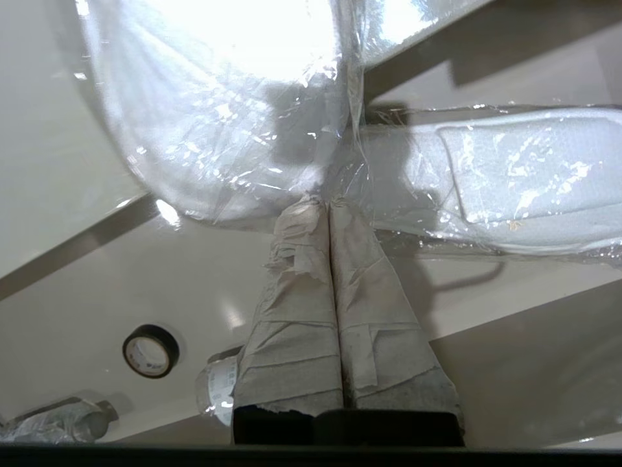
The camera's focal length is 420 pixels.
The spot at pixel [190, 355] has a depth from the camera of 486 millimeters.
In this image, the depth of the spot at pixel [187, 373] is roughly 496 millimeters.
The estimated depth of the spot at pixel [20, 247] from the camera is 205 millimeters.
